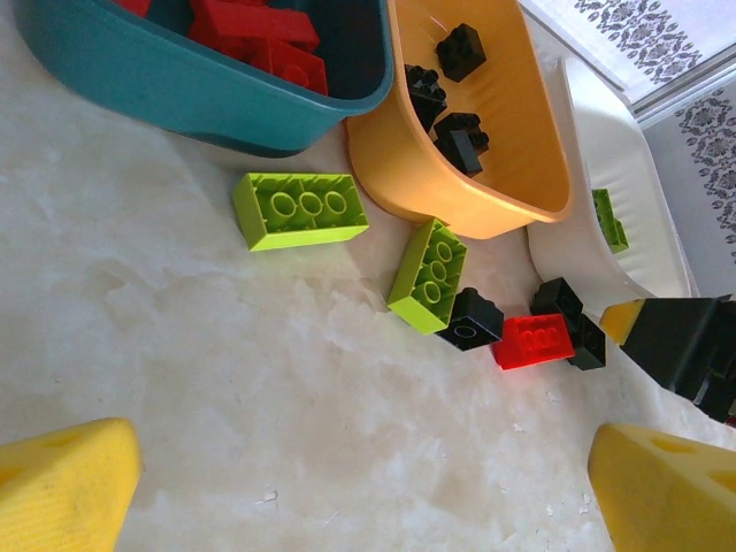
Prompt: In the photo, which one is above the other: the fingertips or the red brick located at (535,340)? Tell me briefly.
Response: In the photo, the red brick located at (535,340) is above the fingertips.

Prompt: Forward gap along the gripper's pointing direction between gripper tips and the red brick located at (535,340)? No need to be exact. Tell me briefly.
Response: The red brick located at (535,340): 185 mm.

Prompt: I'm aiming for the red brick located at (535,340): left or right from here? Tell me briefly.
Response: Right, judging by the image.

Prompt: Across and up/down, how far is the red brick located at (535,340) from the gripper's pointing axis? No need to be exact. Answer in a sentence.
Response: Move the gripper 115 mm right and 97 mm down.

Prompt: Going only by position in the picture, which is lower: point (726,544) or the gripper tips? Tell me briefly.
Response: Point (726,544) is lower in the picture.

